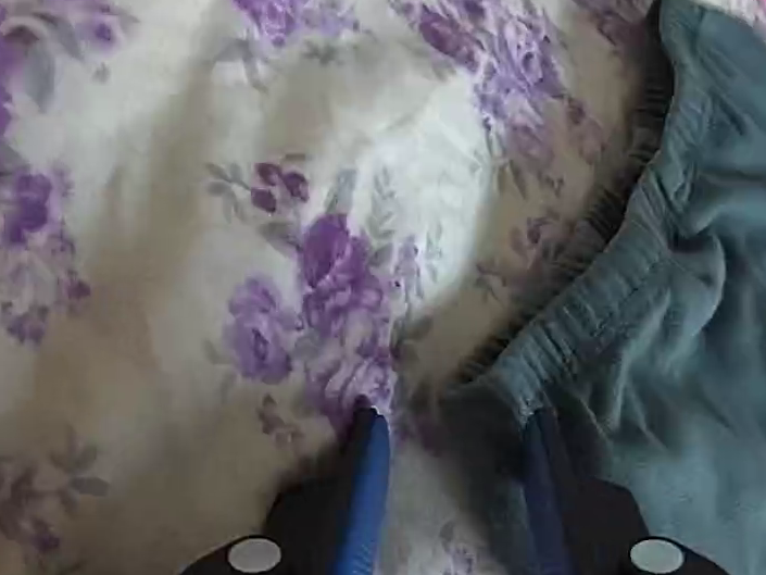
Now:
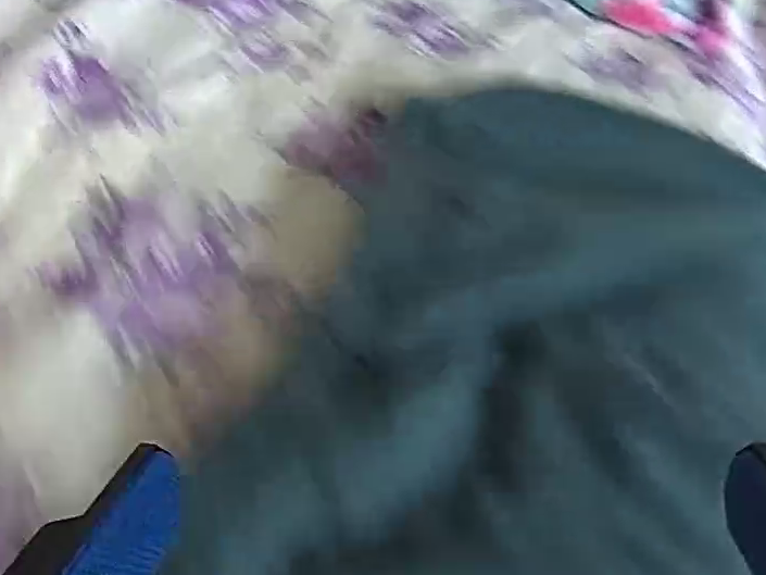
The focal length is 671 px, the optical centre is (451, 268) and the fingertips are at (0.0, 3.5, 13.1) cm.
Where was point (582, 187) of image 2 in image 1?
out of view
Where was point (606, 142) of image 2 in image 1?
out of view
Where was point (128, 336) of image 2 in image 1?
[494, 120]
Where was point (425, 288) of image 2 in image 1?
[710, 184]
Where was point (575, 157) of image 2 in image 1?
out of view
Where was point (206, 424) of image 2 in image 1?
[555, 240]
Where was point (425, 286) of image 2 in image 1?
[710, 182]
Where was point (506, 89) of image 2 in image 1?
[732, 20]
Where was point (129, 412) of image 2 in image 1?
[490, 205]
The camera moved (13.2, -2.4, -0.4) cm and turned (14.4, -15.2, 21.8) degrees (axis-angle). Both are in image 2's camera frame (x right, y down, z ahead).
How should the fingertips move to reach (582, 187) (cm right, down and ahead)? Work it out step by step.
Match in image 1: out of view, so can't triangulate
Estimated depth ≈ 22.7 cm
Right of the camera = (x - centre x) × depth / focal length = (582 - 451) × 22.7 / 671 = 4.4 cm
Down from the camera = (y - centre y) × depth / focal length = (187 - 268) × 22.7 / 671 = -2.7 cm
Offset = (right, down, depth) - fingertips = (4.4, -2.7, 22.7) - (0.0, 3.5, 13.1) = (4.4, -6.2, 9.6) cm
If I closed now, would that point be between the fingertips? no
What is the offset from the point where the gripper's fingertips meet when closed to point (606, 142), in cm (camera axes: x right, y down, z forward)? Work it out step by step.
Match in image 1: out of view, so can't triangulate
Estimated depth ≈ 24.6 cm
Right of the camera ≈ 5.9 cm
Down from the camera ≈ -4.7 cm
Offset = (right, down, depth) - fingertips = (5.9, -4.7, 24.6) - (0.0, 3.5, 13.1) = (5.9, -8.2, 11.5) cm
If I closed now, would that point be between the fingertips? no
